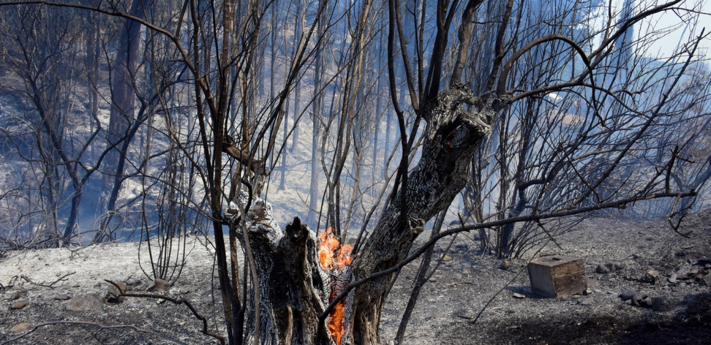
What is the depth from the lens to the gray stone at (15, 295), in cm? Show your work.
Edge pixels: (3, 296), (27, 293)
Actual size across the view ≈ 22.7 cm
Size in pixels = √((27 - 3)² + (296 - 293)²) = 24 px
Focal length ≈ 390 px
Distance = focal length · actual size / size in pixels = 390 · 22.7 / 24 = 368.9 cm
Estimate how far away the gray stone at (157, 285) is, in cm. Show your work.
Edge pixels: (148, 288), (169, 289)
Actual size across the view ≈ 22.1 cm
Size in pixels = √((169 - 148)² + (289 - 288)²) = 21 px
Distance = focal length · actual size / size in pixels = 390 · 22.1 / 21 = 410.4 cm
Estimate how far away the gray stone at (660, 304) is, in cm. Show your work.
Edge pixels: (652, 305), (672, 305)
Actual size across the view ≈ 17.5 cm
Size in pixels = 672 - 652 = 20 px
Distance = focal length · actual size / size in pixels = 390 · 17.5 / 20 = 341.2 cm
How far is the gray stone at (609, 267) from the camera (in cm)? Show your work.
Edge pixels: (595, 271), (623, 264)
Actual size across the view ≈ 35.1 cm
Size in pixels = √((623 - 595)² + (271 - 264)²) = 29 px
Distance = focal length · actual size / size in pixels = 390 · 35.1 / 29 = 472.0 cm
